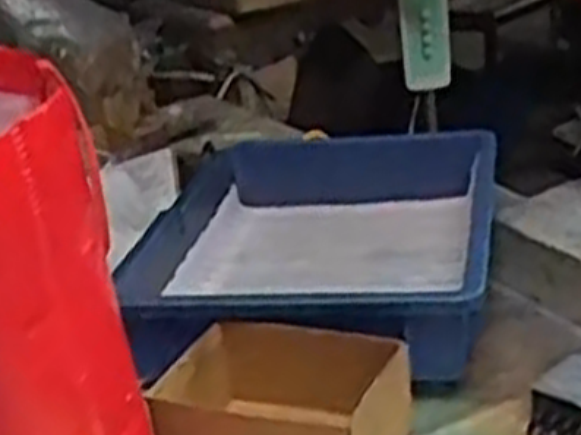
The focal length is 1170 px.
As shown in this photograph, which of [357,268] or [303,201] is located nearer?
[357,268]

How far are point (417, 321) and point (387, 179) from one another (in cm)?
36.6

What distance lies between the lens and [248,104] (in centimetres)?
162.4

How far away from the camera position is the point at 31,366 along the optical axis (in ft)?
2.091

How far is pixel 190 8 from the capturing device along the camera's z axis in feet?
5.506

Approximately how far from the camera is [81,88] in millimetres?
1482

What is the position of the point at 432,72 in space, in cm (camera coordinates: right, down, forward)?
(18.7, -19.0, 157.5)

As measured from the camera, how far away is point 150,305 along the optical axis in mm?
846

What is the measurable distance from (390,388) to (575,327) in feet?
0.729

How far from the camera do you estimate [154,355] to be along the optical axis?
86.5cm

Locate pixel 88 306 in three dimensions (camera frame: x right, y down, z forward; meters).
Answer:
(-0.116, 0.051, 0.669)

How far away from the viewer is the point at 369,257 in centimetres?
106.6

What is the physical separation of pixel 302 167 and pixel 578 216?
1.019ft

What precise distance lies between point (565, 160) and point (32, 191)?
180.7 centimetres

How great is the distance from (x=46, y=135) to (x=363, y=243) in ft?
1.650

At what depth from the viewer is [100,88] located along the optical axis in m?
1.487

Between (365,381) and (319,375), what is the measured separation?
0.037 m

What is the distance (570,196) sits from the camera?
1011 millimetres

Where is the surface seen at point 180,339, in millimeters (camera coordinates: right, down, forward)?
(-80, 88, 848)
